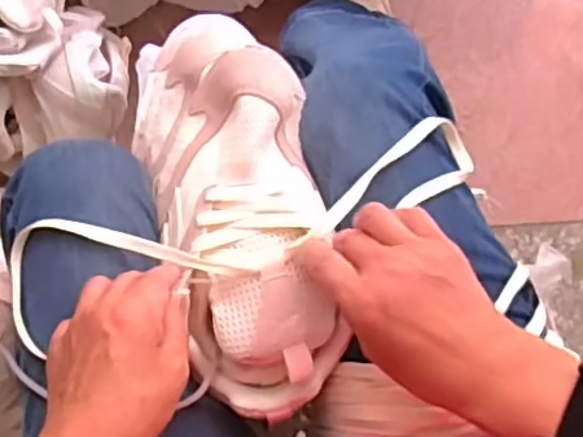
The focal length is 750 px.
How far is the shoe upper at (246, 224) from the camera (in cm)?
47.5
